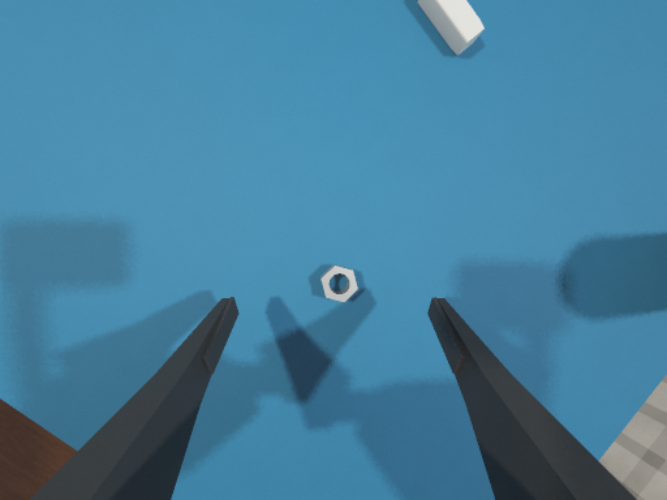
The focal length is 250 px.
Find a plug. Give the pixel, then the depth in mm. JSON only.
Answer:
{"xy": [454, 22], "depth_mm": 143}

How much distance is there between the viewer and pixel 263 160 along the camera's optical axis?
14.8 cm

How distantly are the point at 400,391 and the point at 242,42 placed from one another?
0.233 metres

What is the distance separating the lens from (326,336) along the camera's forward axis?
15.5 centimetres

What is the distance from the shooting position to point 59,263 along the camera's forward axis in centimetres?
14.1

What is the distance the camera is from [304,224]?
152 millimetres

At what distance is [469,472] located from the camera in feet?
0.547

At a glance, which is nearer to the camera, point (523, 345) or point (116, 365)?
point (116, 365)

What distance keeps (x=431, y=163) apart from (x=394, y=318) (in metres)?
0.101

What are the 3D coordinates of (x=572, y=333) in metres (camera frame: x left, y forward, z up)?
(-0.163, 0.170, -0.057)

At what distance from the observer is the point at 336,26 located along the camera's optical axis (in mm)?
149

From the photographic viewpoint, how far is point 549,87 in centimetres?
16.2

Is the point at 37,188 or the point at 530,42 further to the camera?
the point at 530,42

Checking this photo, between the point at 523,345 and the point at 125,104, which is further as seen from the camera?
the point at 523,345

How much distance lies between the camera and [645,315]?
0.174 meters

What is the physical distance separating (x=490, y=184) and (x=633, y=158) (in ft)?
0.343

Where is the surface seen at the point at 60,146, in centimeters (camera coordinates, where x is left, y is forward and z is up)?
(15.2, 13.8, 5.8)

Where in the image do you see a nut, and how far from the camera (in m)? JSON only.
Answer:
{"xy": [344, 293], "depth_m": 0.145}

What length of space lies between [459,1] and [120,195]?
0.731 feet
